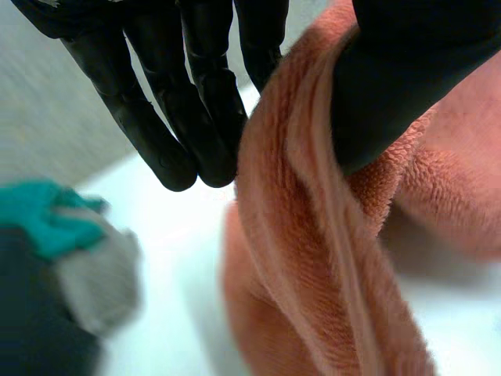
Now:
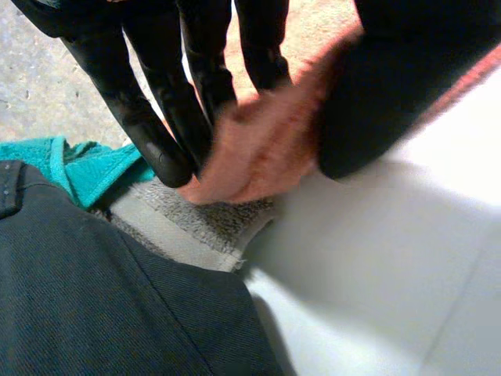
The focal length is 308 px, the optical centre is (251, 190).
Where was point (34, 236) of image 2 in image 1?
[10, 286]
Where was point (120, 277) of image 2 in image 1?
[39, 322]
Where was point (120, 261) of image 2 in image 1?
[43, 314]
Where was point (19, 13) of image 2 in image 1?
[71, 64]
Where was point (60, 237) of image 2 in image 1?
[22, 291]
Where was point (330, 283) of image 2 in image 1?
[131, 360]
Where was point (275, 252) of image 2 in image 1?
[121, 332]
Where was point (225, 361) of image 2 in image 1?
out of view
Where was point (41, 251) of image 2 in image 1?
[10, 296]
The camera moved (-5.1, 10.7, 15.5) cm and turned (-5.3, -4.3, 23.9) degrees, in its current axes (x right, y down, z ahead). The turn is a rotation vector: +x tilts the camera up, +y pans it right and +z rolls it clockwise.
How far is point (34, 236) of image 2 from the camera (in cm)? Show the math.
Match in image 1: (10, 286)
Lens distortion: small
Corrected for the turn = (10, 286) rotated by (5.3, 4.3, -23.9) degrees = (100, 329)
Disparity in y = 329 - 236 = 93 px
Pixels from centre = 329 - 190 = 139 px
Depth = (focal length * move down - pixels from centre * move ahead) / disparity = (308 * 10.7 - 139 * 15.5) / 93 = (3295.6 - 2154.5) / 93 = 1141.1 / 93 = 12.3 cm
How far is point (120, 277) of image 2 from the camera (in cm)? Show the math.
Match in image 1: (39, 322)
Lens distortion: small
Corrected for the turn = (39, 322) rotated by (5.3, 4.3, -23.9) degrees = (138, 349)
Disparity in y = 349 - 277 = 72 px
Pixels from centre = 349 - 190 = 159 px
Depth = (focal length * move down - pixels from centre * move ahead) / disparity = (308 * 10.7 - 159 * 15.5) / 72 = (3295.6 - 2464.5) / 72 = 831.1 / 72 = 11.5 cm
